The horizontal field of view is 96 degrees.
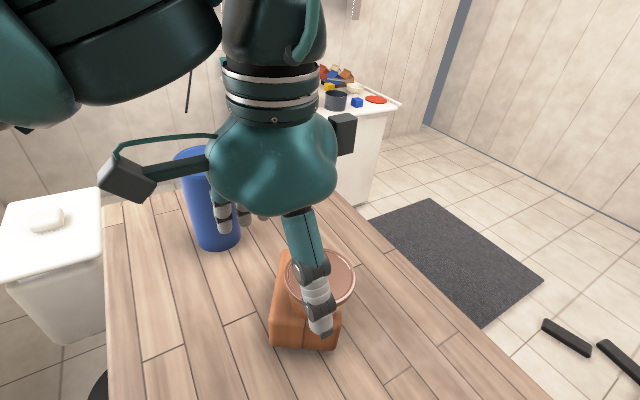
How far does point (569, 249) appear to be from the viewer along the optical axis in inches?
89.44

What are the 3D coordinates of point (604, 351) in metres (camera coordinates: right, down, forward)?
(1.560, 0.831, 1.589)

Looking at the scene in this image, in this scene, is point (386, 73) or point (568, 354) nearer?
point (568, 354)

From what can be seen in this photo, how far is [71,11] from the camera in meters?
0.100

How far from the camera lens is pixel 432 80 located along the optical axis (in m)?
3.486

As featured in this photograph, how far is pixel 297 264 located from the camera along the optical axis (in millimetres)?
210

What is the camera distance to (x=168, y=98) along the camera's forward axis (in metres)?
2.124

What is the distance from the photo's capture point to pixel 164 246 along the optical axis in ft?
2.013

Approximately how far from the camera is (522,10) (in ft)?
9.431

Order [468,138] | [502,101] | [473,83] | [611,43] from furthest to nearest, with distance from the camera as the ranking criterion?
[468,138]
[473,83]
[502,101]
[611,43]

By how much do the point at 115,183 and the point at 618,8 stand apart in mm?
3659

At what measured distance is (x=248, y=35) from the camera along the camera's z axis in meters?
0.137

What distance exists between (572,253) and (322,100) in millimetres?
2235

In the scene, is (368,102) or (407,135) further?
(407,135)

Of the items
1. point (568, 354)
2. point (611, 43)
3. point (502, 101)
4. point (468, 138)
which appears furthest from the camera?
point (468, 138)

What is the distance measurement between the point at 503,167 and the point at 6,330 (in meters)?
4.206

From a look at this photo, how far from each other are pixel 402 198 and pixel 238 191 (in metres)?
2.566

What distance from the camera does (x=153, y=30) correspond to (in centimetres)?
11.3

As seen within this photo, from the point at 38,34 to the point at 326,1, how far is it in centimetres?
270.6

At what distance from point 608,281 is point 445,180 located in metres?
1.412

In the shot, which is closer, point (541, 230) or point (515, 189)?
point (541, 230)

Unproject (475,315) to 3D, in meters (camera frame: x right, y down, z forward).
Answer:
(0.906, 0.673, 1.687)

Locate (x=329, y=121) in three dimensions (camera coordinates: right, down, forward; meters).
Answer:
(0.008, -0.062, 0.229)
